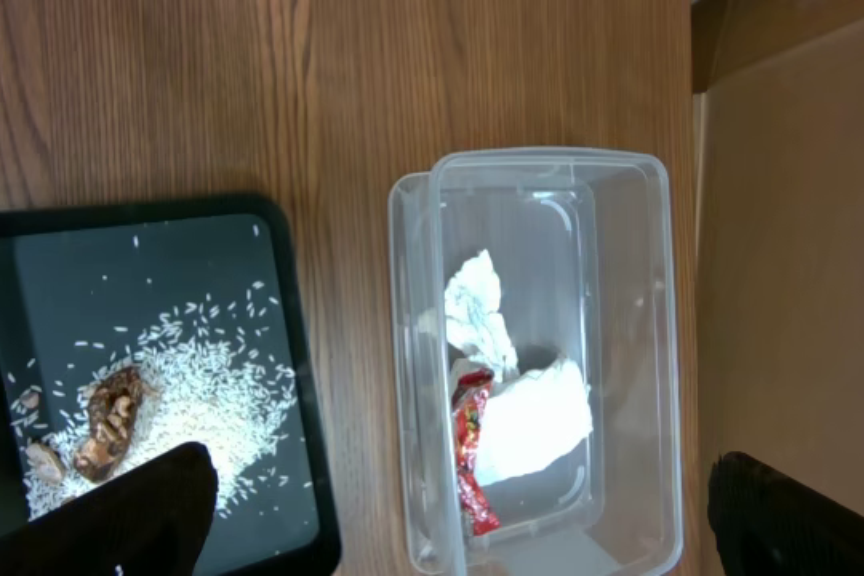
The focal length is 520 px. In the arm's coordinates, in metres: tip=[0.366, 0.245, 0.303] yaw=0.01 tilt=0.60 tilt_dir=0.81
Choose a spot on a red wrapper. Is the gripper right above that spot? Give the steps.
Red wrapper: at (476, 383)
Going straight down, the gripper lands at: (281, 321)
Offset right in the image ≈ 0.128 m
Offset up in the image ≈ -0.044 m
Image right, in the arm's axes = (cos(yaw), sin(yaw)) = (cos(0.01), sin(0.01)) = (1.000, 0.010)
Image up, in the arm's axes = (-sin(yaw), cos(yaw)) = (-0.010, 1.000)
Move = offset right × image right + offset up × image up = 0.128 × (1.000, 0.010) + (-0.044) × (-0.010, 1.000) = (0.128, -0.043) m
Goal = tip + move = (0.366, 0.245) + (0.128, -0.043) = (0.494, 0.202) m
Length of the move = √(0.128² + (-0.043)²) = 0.135 m
Lined up (within 0.02 m)? 0.135 ≥ 0.02, so no
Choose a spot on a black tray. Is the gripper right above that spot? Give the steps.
Black tray: at (32, 274)
Going straight down, the gripper lands at: (281, 321)
Offset right in the image ≈ -0.145 m
Offset up in the image ≈ 0.033 m
Image right, in the arm's axes = (cos(yaw), sin(yaw)) = (cos(0.01), sin(0.01)) = (1.000, 0.010)
Image up, in the arm's axes = (-sin(yaw), cos(yaw)) = (-0.010, 1.000)
Move = offset right × image right + offset up × image up = -0.145 × (1.000, 0.010) + 0.033 × (-0.010, 1.000) = (-0.145, 0.032) m
Goal = tip + move = (0.366, 0.245) + (-0.145, 0.032) = (0.221, 0.277) m
Length of the move = √((-0.145)² + 0.032²) = 0.148 m
Lined up (within 0.02 m)? 0.148 ≥ 0.02, so no
